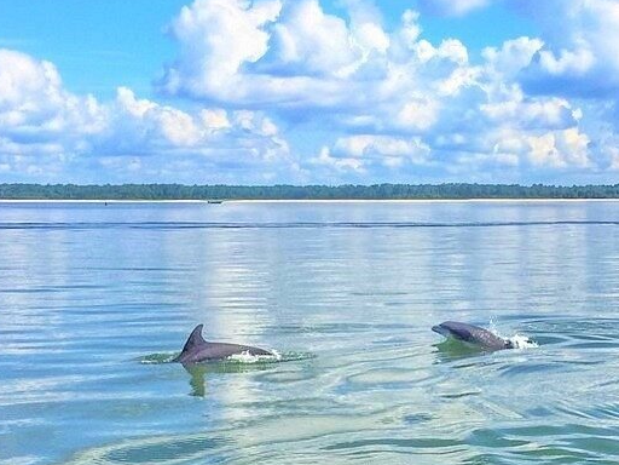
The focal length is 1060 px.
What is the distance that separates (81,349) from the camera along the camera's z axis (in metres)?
25.5

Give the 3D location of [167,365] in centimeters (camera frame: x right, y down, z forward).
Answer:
(-304, 284, 2272)

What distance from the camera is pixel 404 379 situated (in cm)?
2048

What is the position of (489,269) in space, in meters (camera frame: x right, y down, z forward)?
(8.32, 1.71, 48.70)

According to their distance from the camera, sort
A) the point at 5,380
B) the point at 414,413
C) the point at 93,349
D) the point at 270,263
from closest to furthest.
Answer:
the point at 414,413 → the point at 5,380 → the point at 93,349 → the point at 270,263

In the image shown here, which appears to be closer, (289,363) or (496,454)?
(496,454)

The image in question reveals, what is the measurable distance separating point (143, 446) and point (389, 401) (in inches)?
187

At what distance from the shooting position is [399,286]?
40.4 meters

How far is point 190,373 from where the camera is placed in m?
21.7

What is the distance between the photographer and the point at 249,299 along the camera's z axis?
3616cm

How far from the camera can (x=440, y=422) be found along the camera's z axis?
16623 mm

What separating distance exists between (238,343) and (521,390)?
8565 mm

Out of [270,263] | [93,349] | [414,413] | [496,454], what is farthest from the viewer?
[270,263]

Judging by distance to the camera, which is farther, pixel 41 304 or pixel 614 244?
pixel 614 244

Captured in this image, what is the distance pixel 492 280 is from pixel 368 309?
11.8 m

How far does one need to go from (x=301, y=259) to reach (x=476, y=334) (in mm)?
32592

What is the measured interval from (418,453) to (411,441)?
661 mm

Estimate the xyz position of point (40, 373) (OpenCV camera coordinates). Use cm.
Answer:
(-560, 293, 2216)

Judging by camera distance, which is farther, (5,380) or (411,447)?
(5,380)

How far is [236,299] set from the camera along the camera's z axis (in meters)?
36.3

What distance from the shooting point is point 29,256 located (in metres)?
62.1

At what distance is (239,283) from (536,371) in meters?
22.4

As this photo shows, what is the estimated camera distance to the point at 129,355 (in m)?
24.4
